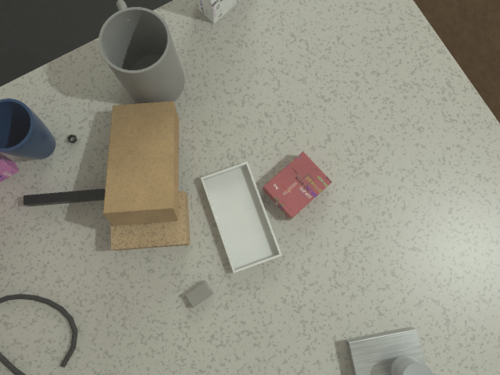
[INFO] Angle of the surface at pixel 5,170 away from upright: 12°
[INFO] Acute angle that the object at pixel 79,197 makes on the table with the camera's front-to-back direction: 83°
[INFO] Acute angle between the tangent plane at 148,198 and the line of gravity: 74°
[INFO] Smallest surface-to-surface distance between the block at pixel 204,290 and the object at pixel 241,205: 3.3 cm
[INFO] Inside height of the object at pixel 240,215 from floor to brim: 1.0 cm
